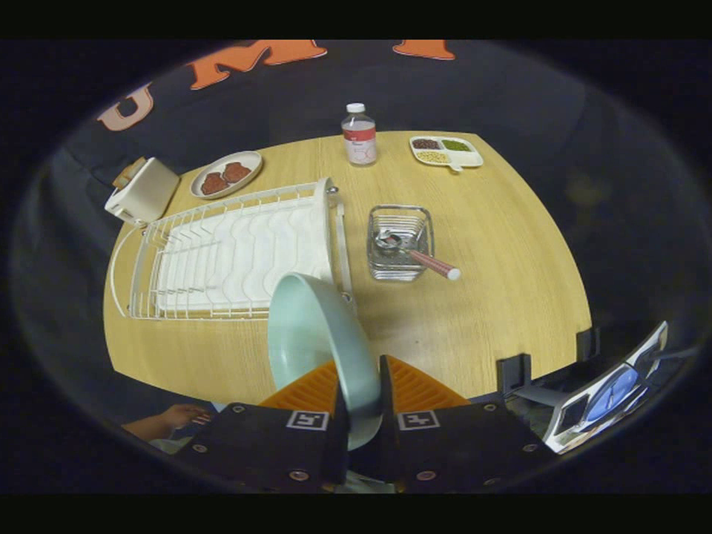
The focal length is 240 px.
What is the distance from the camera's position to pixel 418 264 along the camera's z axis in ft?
1.012

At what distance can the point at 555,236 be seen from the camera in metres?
0.362

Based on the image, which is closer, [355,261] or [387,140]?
[355,261]

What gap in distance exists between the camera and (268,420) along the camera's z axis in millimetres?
67

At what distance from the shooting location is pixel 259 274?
38.8 cm

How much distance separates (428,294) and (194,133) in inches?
30.71

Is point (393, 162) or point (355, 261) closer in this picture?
point (355, 261)

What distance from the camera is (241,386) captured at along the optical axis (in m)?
0.315

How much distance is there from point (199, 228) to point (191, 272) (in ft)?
0.366

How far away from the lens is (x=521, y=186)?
1.360 feet

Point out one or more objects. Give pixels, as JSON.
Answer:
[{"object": "white wire dish rack", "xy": [233, 252]}, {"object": "pale green round plate", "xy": [315, 337]}, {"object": "pink-handled metal spoon", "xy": [415, 254]}]

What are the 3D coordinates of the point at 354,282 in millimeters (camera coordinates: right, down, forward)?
(-2, 26, 367)

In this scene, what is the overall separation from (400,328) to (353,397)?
249 millimetres

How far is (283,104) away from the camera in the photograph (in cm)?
47.3

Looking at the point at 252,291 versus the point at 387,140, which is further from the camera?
the point at 387,140

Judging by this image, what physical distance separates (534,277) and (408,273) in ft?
0.783

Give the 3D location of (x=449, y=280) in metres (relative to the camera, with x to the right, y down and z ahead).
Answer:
(0.142, 0.023, 0.353)

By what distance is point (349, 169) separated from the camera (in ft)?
1.536
